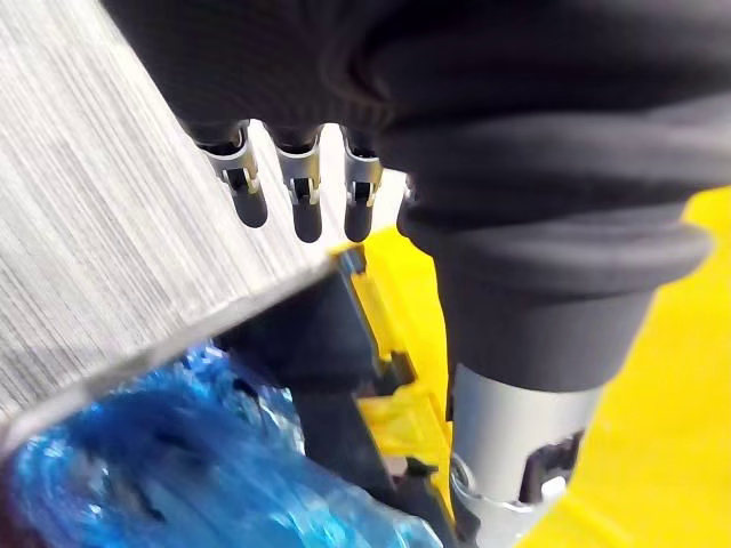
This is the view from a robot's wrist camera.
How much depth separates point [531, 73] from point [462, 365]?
That's about 1.3 inches.
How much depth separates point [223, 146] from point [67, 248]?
That's about 12.6 inches.
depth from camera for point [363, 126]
Point [363, 126] sits about 3.0 inches away.
